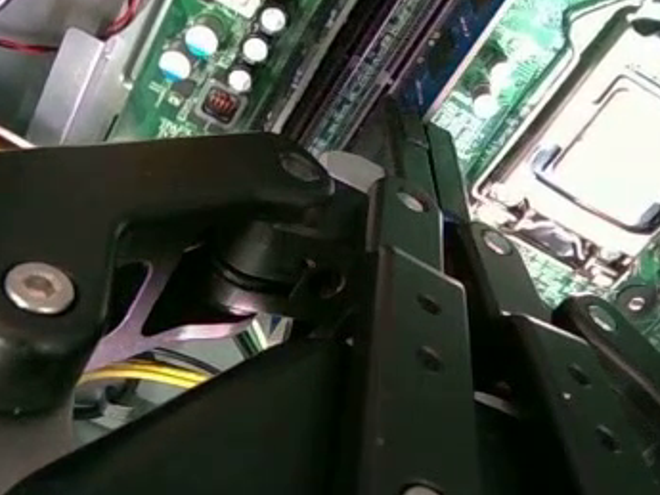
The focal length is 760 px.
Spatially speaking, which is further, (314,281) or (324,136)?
(324,136)

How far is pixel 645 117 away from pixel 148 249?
0.139 metres

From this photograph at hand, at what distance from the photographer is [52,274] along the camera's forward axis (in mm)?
76

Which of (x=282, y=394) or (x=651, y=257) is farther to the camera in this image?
(x=651, y=257)

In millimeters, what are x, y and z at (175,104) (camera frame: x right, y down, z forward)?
(-41, -38, 199)

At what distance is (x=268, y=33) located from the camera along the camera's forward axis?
6.98 inches

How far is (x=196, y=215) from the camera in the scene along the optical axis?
0.320ft

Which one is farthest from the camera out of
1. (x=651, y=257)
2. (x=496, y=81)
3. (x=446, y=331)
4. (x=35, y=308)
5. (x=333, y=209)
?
(x=651, y=257)

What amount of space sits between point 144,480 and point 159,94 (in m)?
0.149

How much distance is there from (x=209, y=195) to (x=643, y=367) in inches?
2.68

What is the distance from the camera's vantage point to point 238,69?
181 millimetres

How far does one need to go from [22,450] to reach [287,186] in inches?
2.04

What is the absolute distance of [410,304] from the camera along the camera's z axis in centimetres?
9.3

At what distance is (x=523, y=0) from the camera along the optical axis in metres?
0.175

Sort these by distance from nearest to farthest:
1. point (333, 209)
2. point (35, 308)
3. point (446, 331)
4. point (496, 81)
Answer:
point (35, 308)
point (446, 331)
point (333, 209)
point (496, 81)

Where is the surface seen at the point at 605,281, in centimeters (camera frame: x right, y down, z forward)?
(7.9, 1.0, 21.5)

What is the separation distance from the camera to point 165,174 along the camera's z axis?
9.8 cm

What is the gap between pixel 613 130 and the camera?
0.615 ft

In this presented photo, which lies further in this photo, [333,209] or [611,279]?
[611,279]

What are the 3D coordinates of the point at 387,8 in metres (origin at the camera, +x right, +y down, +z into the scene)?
(0.014, -0.057, 0.176)

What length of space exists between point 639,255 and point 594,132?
4.3cm

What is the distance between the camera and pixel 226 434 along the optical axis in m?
0.073

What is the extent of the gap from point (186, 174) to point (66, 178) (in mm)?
17
